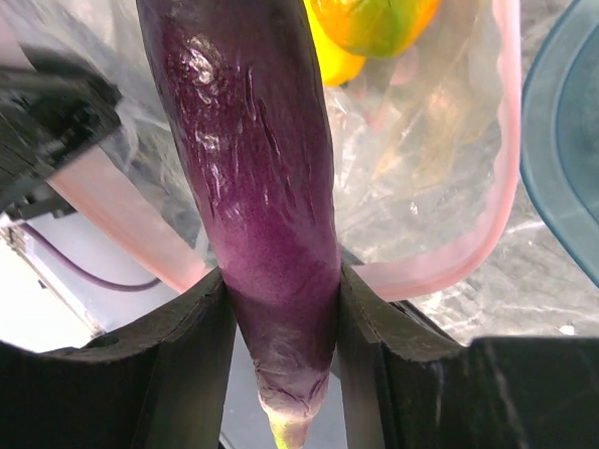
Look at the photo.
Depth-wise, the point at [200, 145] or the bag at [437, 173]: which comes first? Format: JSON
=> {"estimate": "point at [200, 145]"}
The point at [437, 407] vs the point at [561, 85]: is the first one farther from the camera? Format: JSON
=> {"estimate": false}
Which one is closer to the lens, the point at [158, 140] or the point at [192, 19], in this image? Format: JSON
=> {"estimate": "point at [192, 19]"}
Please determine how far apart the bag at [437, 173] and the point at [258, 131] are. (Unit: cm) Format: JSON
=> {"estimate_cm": 22.0}
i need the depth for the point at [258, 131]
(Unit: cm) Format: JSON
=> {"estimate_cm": 9.2}
